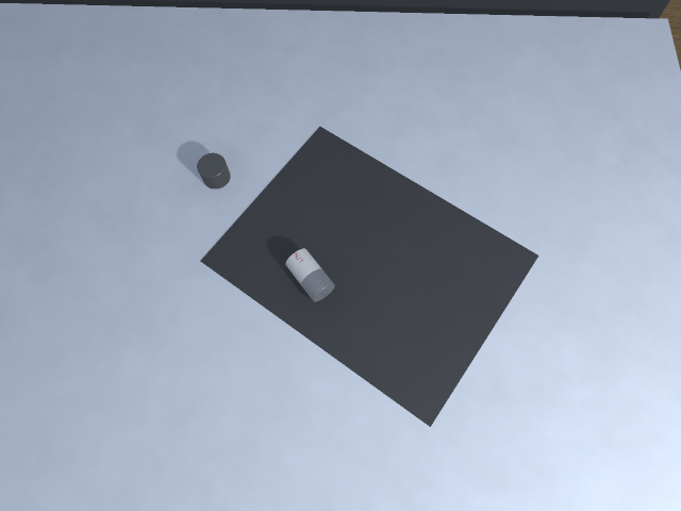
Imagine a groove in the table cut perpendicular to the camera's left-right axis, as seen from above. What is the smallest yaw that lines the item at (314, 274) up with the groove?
34 degrees

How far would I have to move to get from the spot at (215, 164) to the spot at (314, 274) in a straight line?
211 millimeters

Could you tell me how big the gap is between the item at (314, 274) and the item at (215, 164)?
156 millimeters

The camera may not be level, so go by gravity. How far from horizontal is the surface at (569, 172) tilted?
0 degrees

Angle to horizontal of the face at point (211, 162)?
0 degrees

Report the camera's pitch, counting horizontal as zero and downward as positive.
67 degrees

